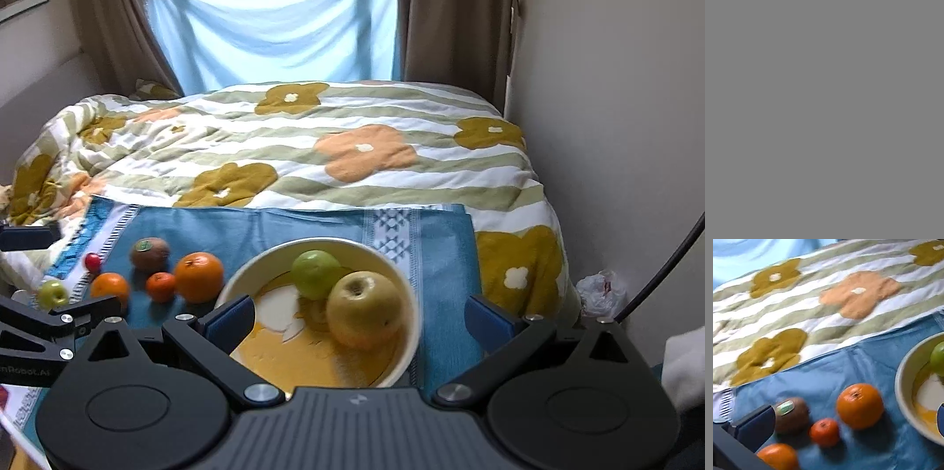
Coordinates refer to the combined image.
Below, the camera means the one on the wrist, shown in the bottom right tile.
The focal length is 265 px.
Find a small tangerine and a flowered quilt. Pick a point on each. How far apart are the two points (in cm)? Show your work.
Small tangerine: at (824, 432), depth ≈ 32.3 cm
Flowered quilt: at (797, 300), depth ≈ 100.4 cm
Offset across the image ≈ 35.0 cm
Depth offset = 100.4 - 32.3 = 68.1 cm
Total distance = √(offset across the image² + depth offset²) = √(35.0² + 68.1²) = 76.6 cm
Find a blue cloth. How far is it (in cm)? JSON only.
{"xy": [868, 456], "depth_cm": 31.3}
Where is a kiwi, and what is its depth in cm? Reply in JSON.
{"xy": [791, 415], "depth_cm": 34.8}
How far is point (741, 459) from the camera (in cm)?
7.1
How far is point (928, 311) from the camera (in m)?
0.802
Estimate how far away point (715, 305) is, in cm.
114.0
